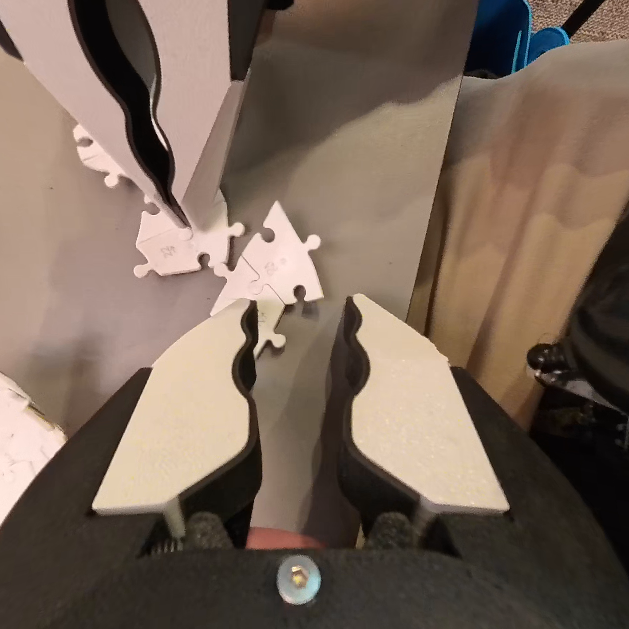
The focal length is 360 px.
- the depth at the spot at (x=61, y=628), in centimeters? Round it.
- I'd say 4 centimeters.
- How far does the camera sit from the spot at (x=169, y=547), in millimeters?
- About 62 millimeters.
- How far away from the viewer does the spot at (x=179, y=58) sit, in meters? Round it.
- Looks like 0.09 meters.
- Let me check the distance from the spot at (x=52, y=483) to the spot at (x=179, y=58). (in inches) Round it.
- They're about 4 inches apart.
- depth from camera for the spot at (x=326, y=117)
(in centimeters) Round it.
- Roughly 15 centimeters from the viewpoint.
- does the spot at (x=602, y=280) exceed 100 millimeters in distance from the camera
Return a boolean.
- false
